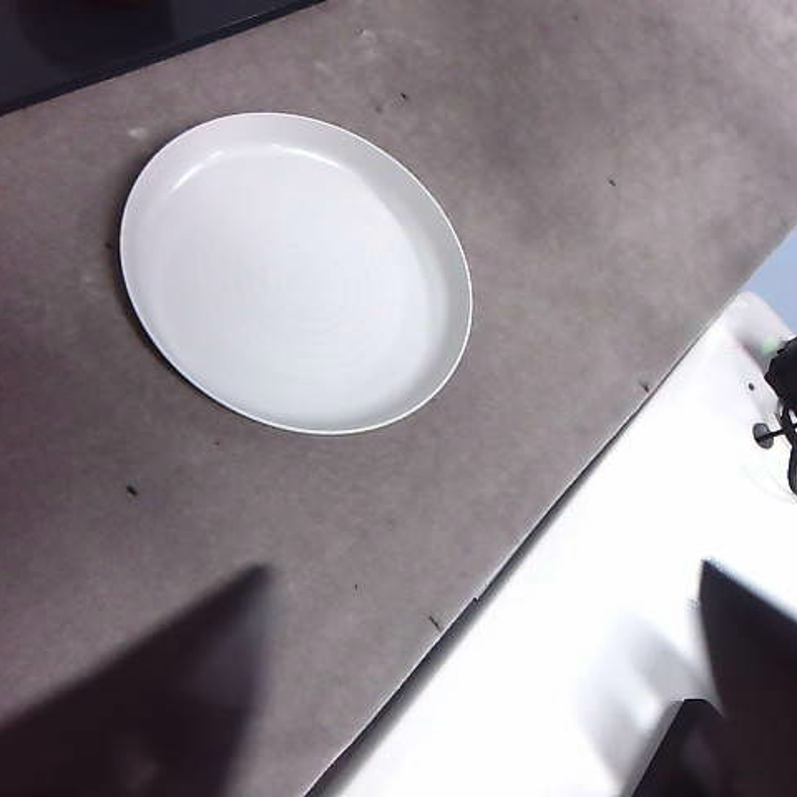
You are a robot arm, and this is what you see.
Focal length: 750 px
* **camera depth of the plate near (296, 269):** 414 mm
* **sideways offset of the plate from fingertips:** 104 mm to the left
